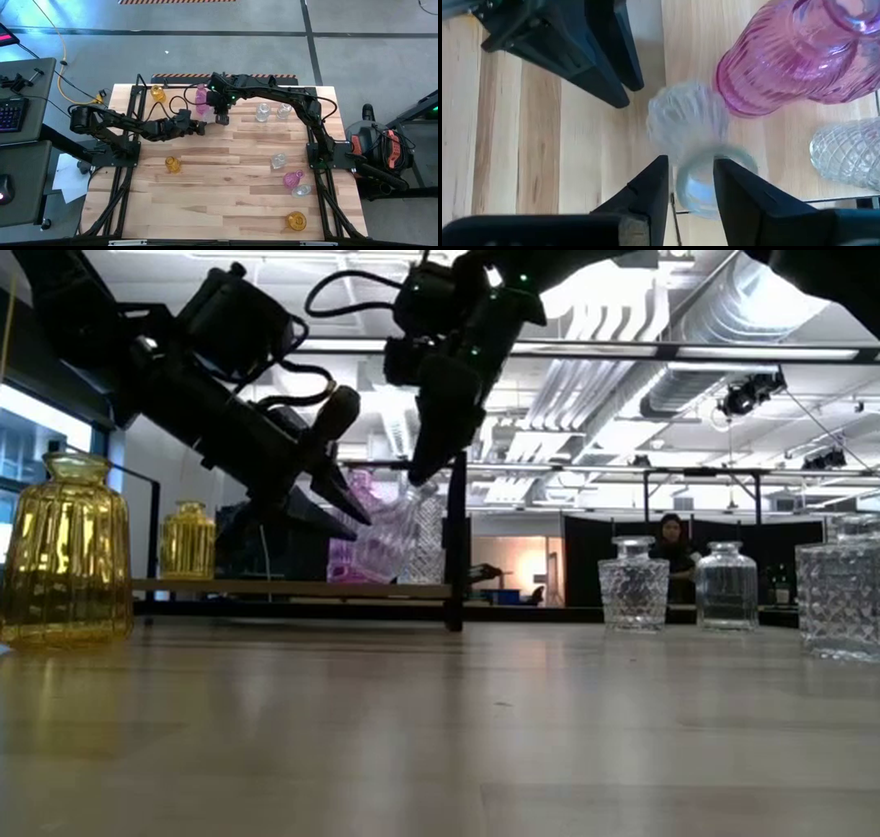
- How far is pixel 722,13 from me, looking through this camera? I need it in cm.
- Around 22.5 cm.
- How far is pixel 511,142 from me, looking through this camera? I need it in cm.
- Around 25.5 cm.
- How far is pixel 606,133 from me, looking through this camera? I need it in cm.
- Around 25.7 cm.
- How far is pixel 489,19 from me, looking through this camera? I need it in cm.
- Around 10.4 cm.
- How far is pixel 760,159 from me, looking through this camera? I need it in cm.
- Around 20.9 cm.
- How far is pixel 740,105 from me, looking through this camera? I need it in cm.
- Around 18.8 cm.
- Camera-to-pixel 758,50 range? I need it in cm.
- Around 13.5 cm.
